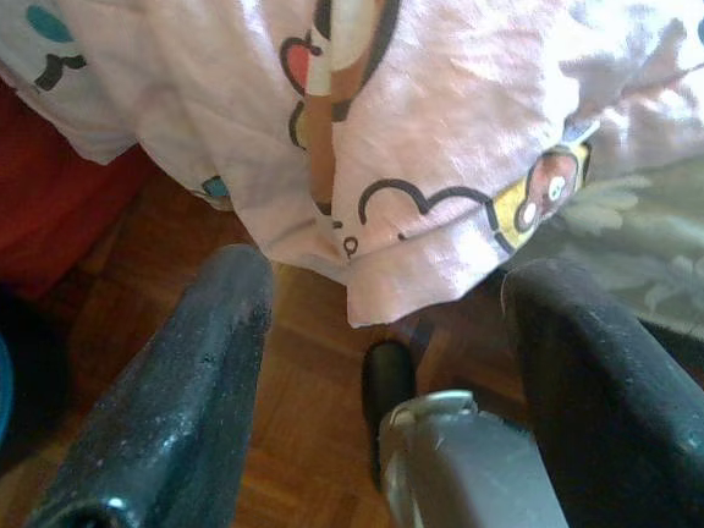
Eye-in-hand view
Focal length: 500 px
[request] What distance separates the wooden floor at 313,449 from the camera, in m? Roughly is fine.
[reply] It's roughly 0.69 m from the lens.
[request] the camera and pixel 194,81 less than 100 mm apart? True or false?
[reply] false
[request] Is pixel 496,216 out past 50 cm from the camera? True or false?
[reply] false
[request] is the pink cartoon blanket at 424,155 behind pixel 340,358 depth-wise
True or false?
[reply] false
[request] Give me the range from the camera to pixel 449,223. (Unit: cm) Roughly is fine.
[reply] That's 23 cm.
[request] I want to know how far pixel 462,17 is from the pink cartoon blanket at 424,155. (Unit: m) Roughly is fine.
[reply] Looks like 0.06 m.
